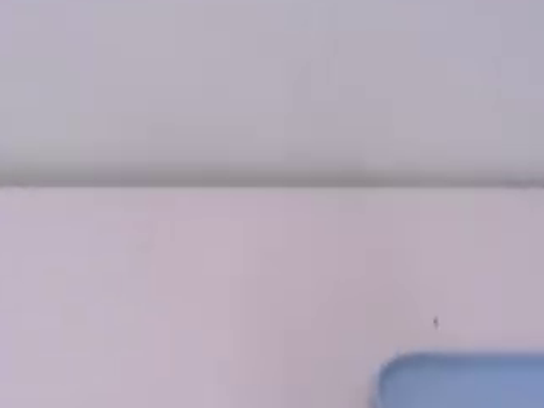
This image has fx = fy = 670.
Input: How much distance separates the camera from the spot at pixel column 345, row 396 (m)? Reply in plain English.
Output: Around 0.409 m.
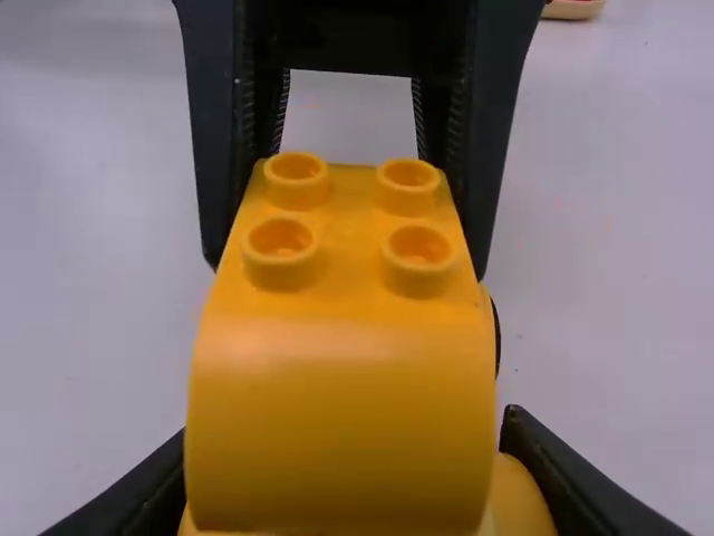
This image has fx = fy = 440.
Input: How much distance separates the camera from the spot at pixel column 589, row 170 (m)? Reply in plain English.
Output: Around 0.189 m.
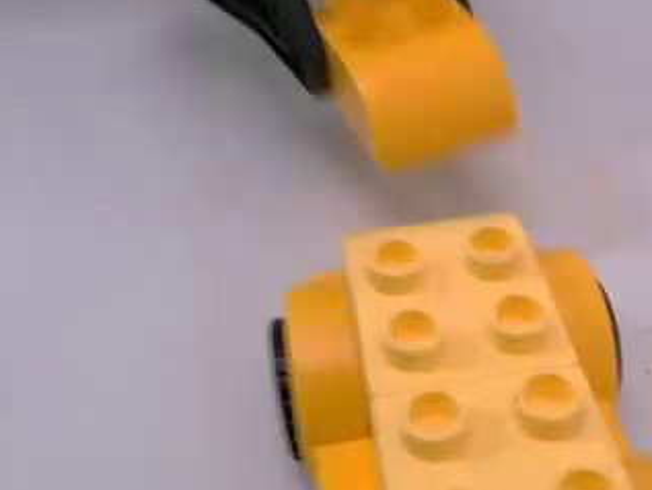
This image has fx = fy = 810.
Input: How much distance separates the camera from the spot at pixel column 122, row 173 (m)? Reply in plain English.
Output: Around 0.232 m.
